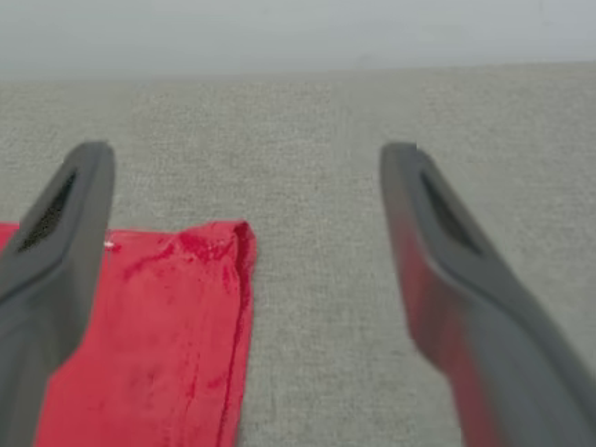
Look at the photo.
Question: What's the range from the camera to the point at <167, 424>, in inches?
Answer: Approx. 9.9 in

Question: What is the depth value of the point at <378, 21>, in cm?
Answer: Approx. 58.6 cm

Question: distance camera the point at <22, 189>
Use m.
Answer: Approx. 0.346 m

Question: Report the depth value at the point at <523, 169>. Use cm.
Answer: Approx. 35.7 cm

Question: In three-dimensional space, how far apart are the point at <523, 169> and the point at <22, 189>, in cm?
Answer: Approx. 26.0 cm

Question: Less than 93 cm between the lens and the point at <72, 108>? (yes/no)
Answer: Yes

